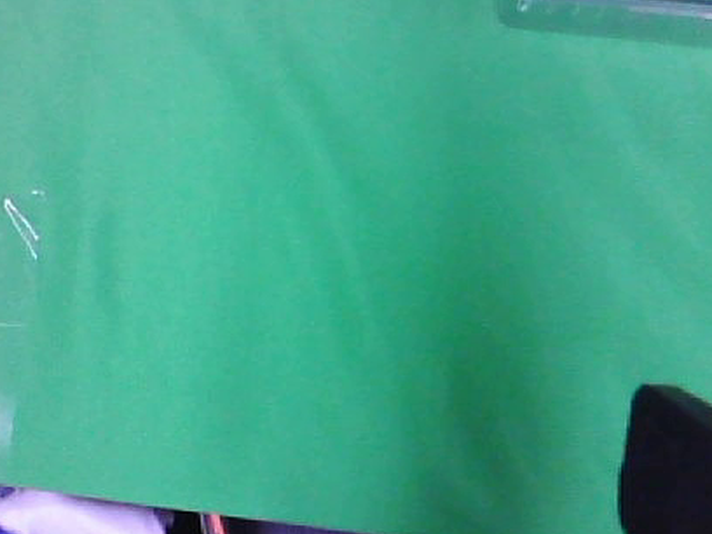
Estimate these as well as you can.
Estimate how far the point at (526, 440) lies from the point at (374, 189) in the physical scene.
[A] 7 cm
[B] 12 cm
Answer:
B
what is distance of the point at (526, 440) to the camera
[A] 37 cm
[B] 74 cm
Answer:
A
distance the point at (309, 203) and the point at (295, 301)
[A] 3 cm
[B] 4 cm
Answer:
B
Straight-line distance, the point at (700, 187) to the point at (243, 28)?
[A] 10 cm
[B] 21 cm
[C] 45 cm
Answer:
B
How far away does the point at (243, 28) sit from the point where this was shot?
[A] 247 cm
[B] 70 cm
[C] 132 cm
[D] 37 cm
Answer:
D
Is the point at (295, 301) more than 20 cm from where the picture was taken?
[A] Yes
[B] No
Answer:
A
